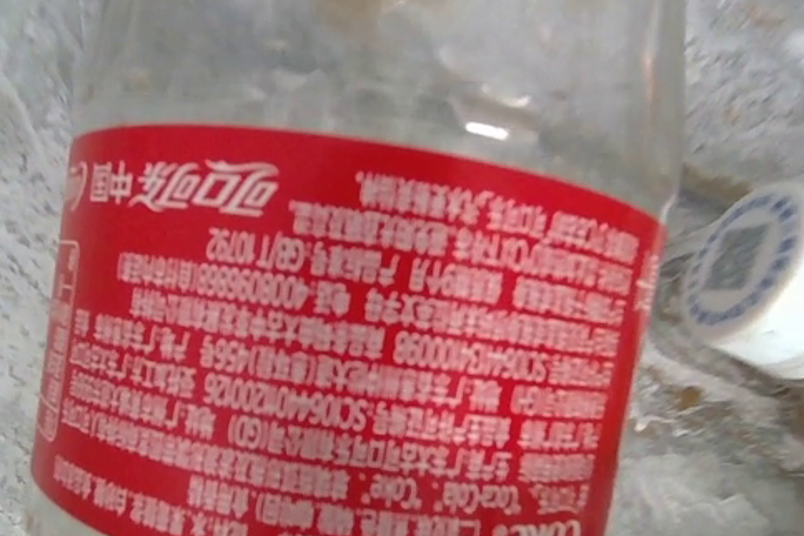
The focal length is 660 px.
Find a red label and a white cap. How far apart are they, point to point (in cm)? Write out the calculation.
Red label: at (342, 360), depth ≈ 5.6 cm
White cap: at (759, 272), depth ≈ 10.4 cm
Offset in the image plane ≈ 7.1 cm
Depth offset = 10.4 − 5.6 = 4.8 cm
Straight-line distance = √(offset in the image plane² + depth offset²) = √(7.1² + 4.8²) = 8.6 cm
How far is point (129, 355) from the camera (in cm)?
6.2
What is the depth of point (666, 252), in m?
0.145
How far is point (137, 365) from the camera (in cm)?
6.1
